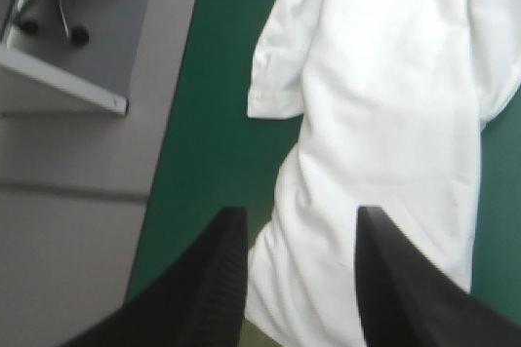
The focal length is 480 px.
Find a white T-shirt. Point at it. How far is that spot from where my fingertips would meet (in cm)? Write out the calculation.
Where the fingertips would meet: at (305, 240), depth ≈ 12.0 cm
White T-shirt: at (401, 98), depth ≈ 37.8 cm
Forward = object depth − fingertip depth = 37.8 − 12.0 = 25.8 cm
Right of the fingertips ≈ 7.8 cm
Down from the fingertips ≈ -4.3 cm
Total distance = √(forward² + right² + down²) = √(25.8² + 7.8² + (-4.3)²) = 27.3 cm
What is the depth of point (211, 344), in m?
0.080
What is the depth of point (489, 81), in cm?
37.7
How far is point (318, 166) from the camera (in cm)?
37.6
